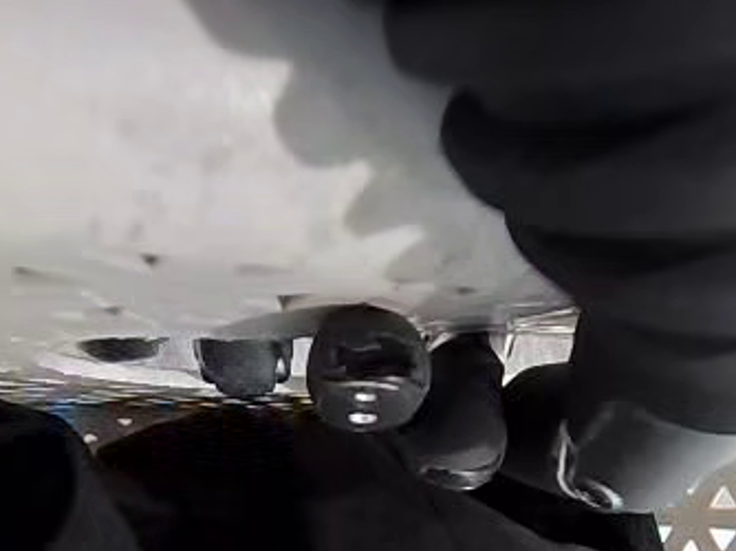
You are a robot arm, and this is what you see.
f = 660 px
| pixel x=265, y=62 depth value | 2.1 in |
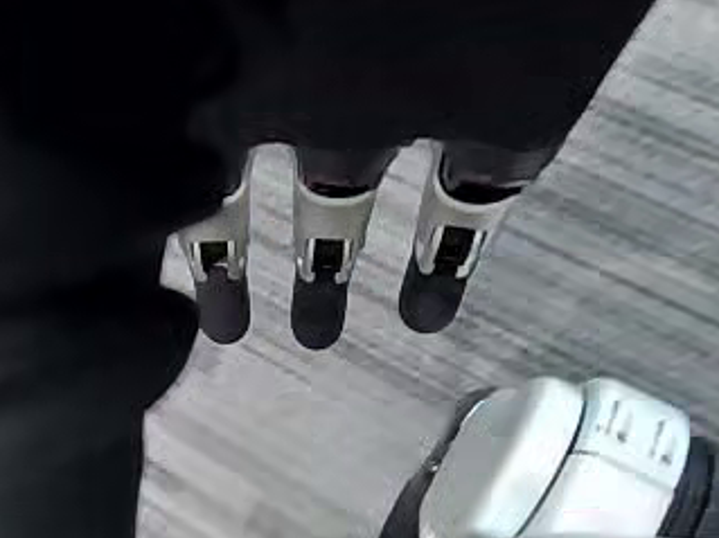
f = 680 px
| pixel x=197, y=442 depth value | 23.6 in |
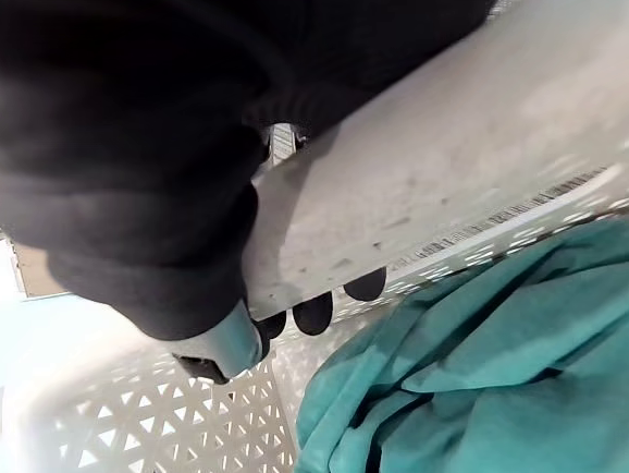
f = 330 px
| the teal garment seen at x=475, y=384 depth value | 5.9 in |
